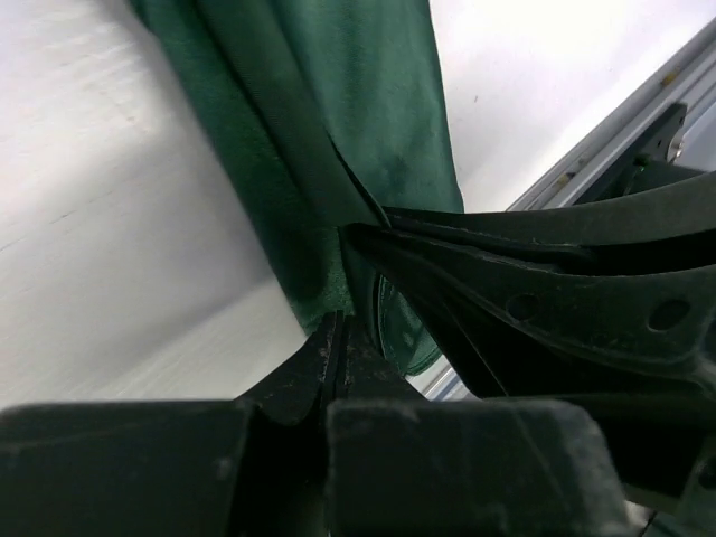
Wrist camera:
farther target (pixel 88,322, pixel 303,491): pixel 88,322
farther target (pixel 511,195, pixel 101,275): pixel 511,195
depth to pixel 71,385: 5.2 inches
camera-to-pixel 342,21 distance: 5.4 inches
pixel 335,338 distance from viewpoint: 4.6 inches
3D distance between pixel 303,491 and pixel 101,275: 3.9 inches
